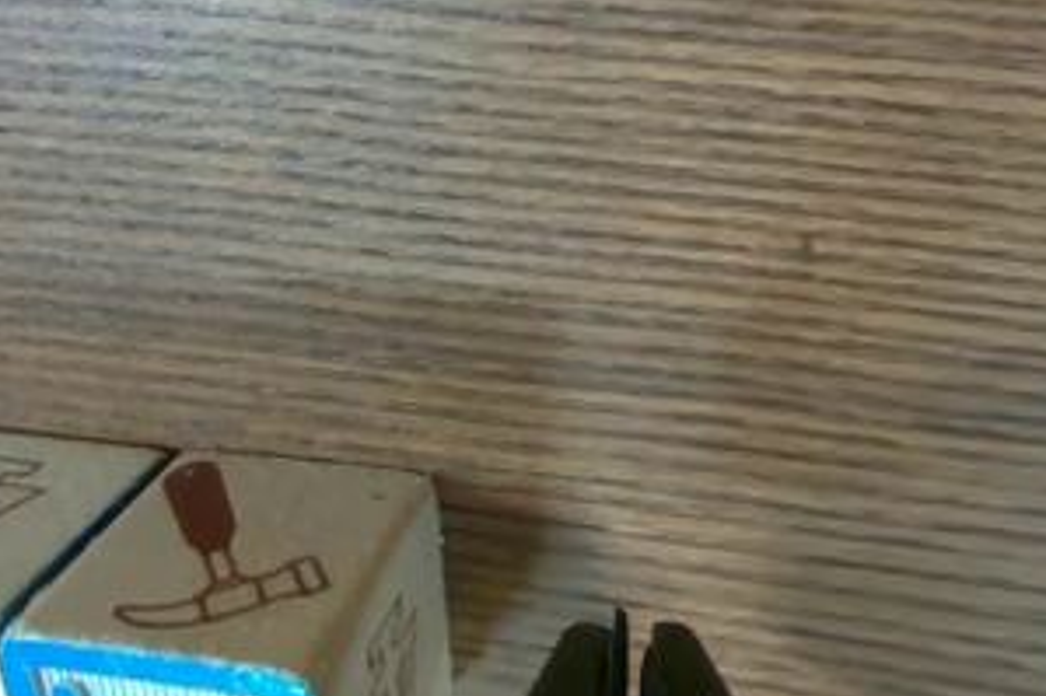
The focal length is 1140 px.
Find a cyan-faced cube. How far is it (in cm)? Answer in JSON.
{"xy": [225, 652], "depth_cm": 9.4}
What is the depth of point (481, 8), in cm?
9.9
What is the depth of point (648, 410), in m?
0.11
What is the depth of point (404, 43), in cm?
10.1
